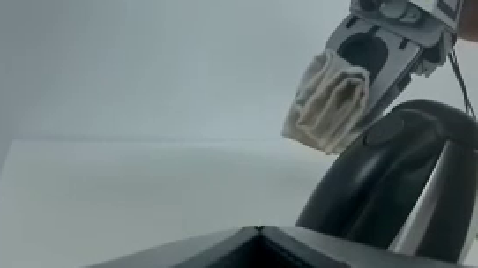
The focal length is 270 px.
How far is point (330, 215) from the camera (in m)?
0.15
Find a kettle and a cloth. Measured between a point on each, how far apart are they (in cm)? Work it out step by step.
Kettle: at (408, 182), depth ≈ 15.1 cm
Cloth: at (336, 94), depth ≈ 21.8 cm
Difference in the image plane ≈ 6.5 cm
Depth difference = 21.8 − 15.1 = 6.7 cm
Distance = √(difference in the image plane² + depth difference²) = √(6.5² + 6.7²) = 9.3 cm
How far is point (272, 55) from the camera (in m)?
0.57
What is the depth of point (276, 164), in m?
0.54
